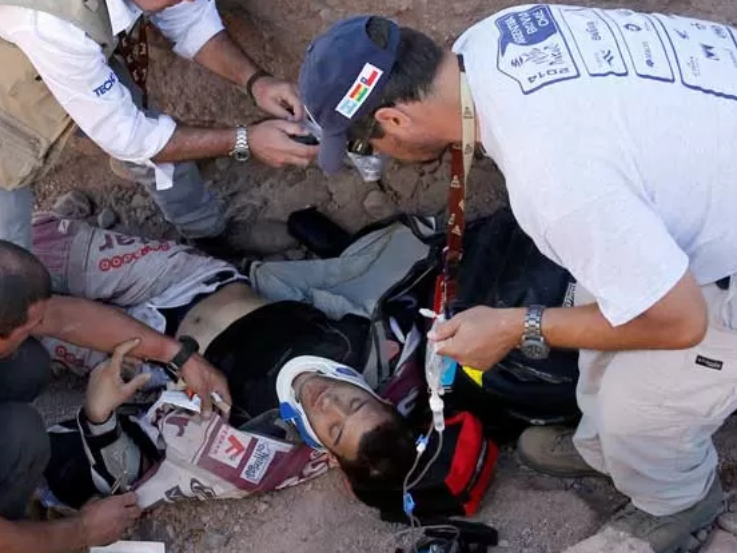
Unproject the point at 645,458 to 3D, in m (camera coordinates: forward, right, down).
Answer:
(3.12, 0.71, 0.47)

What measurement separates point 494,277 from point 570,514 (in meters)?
0.78

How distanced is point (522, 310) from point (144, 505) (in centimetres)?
157

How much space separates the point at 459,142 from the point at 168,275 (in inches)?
69.5

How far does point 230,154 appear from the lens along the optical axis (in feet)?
11.8

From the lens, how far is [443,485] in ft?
11.5

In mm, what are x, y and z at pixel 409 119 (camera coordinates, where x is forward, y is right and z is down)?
(2606, 87, -338)

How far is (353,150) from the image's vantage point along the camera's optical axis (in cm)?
290

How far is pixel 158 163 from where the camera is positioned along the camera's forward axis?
11.9 ft

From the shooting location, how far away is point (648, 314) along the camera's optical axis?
243cm

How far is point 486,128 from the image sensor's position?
253 cm

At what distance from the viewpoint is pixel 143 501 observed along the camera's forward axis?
368 centimetres

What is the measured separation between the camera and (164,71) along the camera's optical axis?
4352 millimetres

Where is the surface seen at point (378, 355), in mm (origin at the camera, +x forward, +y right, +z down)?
(3916, 32, 257)

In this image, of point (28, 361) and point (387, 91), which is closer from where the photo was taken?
point (387, 91)

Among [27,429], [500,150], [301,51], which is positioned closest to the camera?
[500,150]

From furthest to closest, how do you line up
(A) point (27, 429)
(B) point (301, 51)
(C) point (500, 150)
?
1. (B) point (301, 51)
2. (A) point (27, 429)
3. (C) point (500, 150)

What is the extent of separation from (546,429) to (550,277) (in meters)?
0.48

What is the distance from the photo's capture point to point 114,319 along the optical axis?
3674 mm

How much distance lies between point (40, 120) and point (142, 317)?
0.82 m

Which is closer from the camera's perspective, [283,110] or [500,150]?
[500,150]

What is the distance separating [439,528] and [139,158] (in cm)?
138

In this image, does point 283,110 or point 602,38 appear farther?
point 283,110
